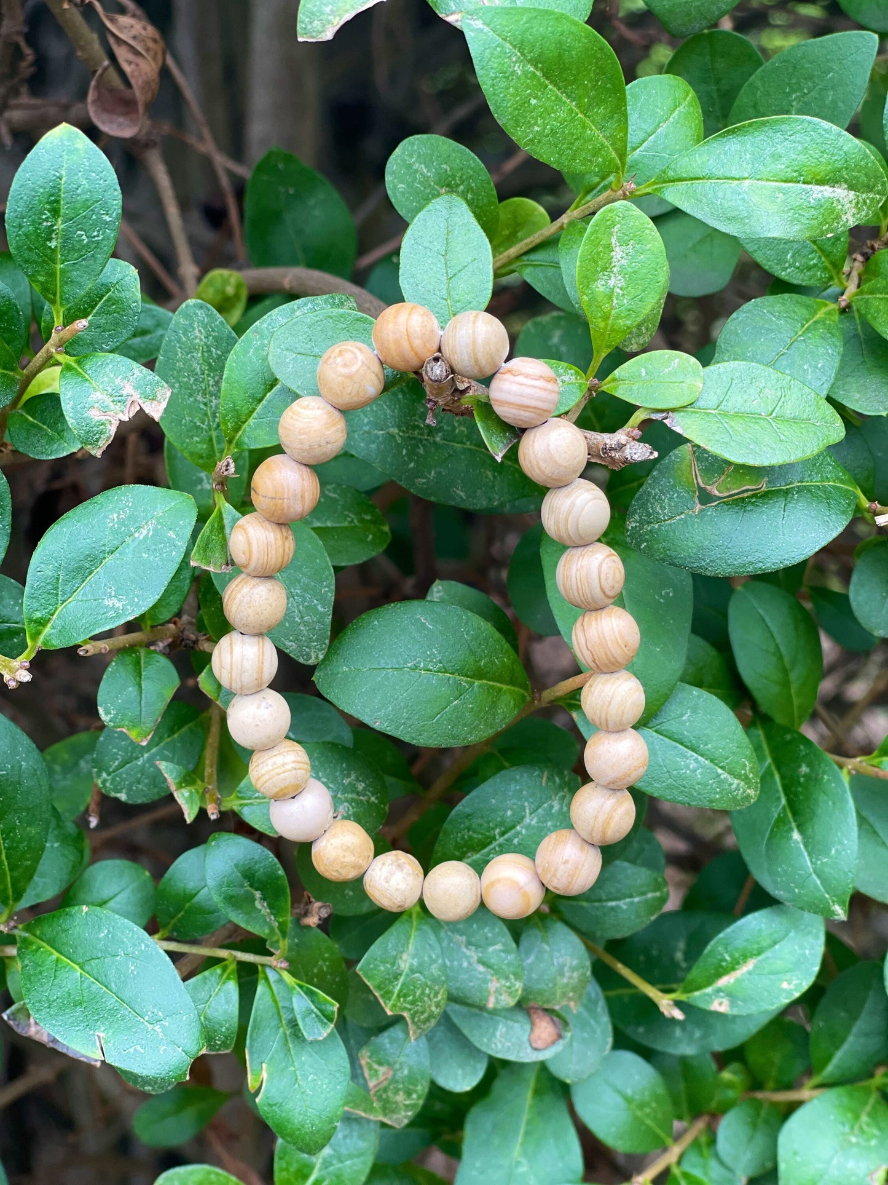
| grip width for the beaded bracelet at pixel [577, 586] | 2.1 in. |
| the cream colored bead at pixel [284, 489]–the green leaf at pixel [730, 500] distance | 2.2 in. |
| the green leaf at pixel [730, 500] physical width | 0.6 in. |
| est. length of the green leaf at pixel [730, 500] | 1.2 in. |
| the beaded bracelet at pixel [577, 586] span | 3.1 in. |
